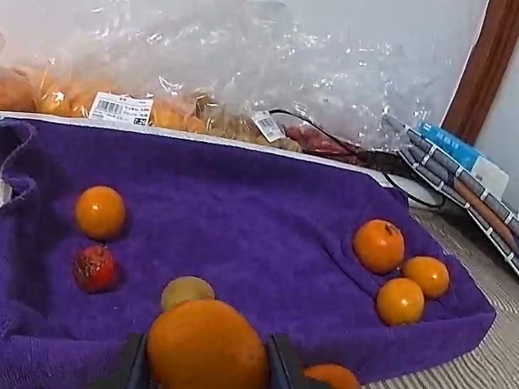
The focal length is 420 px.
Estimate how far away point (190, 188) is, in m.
0.332
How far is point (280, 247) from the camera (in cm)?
30.4
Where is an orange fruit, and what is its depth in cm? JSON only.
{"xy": [207, 360], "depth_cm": 10.8}
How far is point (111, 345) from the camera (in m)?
0.152
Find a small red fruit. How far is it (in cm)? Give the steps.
Pixel: (95, 265)
Endpoints: (95, 245), (95, 292)
Apparent span = 292 − 245 = 47 px
Physical span ≈ 2.5 cm
Depth = focal length × physical span / apparent span = 420 × 2.5 / 47 = 22.3 cm
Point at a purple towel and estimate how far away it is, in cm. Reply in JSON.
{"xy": [264, 225], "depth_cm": 32.2}
